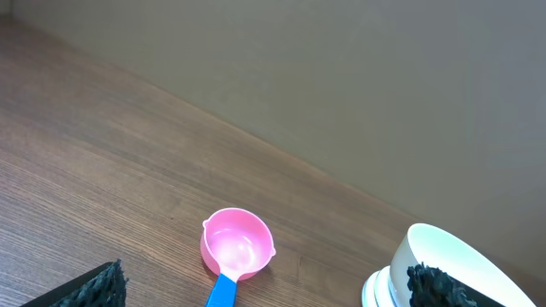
Q: Check whether the pink scoop at (237, 245) sits less than 10 centimetres away from the jaw tips.
A: No
Q: Are my fingertips within 70 centimetres of the white bowl at (431, 247)?
A: Yes
